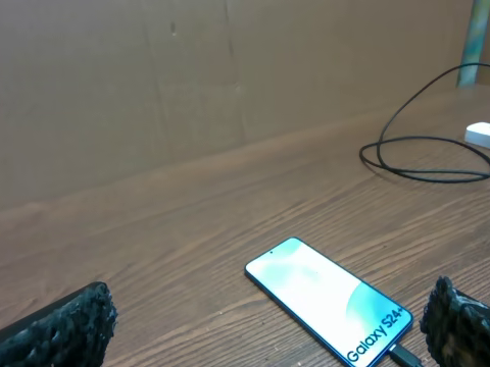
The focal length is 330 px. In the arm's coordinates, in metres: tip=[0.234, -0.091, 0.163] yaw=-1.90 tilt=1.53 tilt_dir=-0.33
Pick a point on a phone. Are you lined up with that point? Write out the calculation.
Phone: at (357, 321)
Spot straight below the gripper: below the image
Offset right in the image ≈ 0.059 m
Offset up in the image ≈ 0.123 m
Image right, in the arm's axes = (cos(yaw), sin(yaw)) = (cos(-1.90), sin(-1.90)) = (-0.323, -0.946)
Image up, in the arm's axes = (-sin(yaw), cos(yaw)) = (0.946, -0.323)
Move = offset right × image right + offset up × image up = 0.059 × (-0.323, -0.946) + 0.123 × (0.946, -0.323) = (0.097, -0.096) m
New position = tip + move = (0.234, -0.091) + (0.097, -0.096) = (0.331, -0.187) m
Distance to move = √(0.097² + (-0.096)²) = 0.136 m
Lined up (within 0.02 m)? 0.136 ≥ 0.02, so no
